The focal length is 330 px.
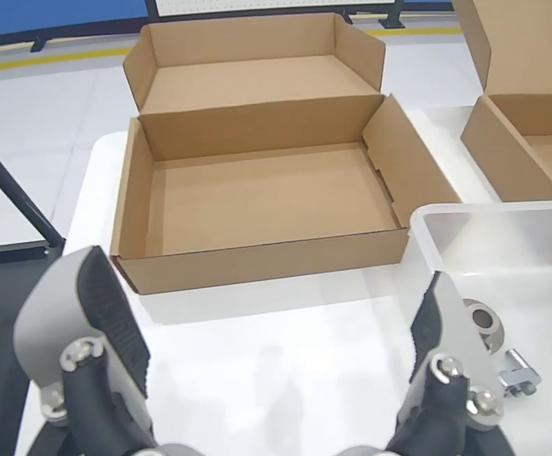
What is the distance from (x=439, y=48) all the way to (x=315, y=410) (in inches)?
83.35

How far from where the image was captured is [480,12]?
0.479m

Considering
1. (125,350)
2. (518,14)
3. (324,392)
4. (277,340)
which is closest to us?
(125,350)

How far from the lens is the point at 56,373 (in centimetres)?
8.0

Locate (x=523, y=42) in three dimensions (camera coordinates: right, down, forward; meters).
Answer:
(0.339, -0.253, 0.476)

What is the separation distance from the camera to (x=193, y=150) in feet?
1.428

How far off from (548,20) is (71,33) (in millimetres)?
1992

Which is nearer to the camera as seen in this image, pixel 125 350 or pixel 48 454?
pixel 48 454

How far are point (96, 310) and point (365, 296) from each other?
279mm

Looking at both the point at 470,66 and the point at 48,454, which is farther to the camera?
the point at 470,66

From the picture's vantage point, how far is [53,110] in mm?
1363

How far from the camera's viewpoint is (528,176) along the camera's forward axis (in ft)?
1.234

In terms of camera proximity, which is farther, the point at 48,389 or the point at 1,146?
the point at 1,146

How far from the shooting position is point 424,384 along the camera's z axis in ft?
0.271

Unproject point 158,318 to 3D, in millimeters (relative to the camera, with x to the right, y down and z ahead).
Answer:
(-110, 85, 300)

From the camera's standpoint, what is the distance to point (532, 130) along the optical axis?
0.500m

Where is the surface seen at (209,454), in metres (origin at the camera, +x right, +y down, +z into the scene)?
(-0.050, 0.171, 0.232)

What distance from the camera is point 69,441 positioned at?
75mm

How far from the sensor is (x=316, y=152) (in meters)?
0.464

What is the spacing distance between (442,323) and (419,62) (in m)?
1.986

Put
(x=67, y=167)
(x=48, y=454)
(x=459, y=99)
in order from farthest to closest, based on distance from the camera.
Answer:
1. (x=459, y=99)
2. (x=67, y=167)
3. (x=48, y=454)

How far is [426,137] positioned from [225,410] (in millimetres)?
436

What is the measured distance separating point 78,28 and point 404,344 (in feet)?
6.885
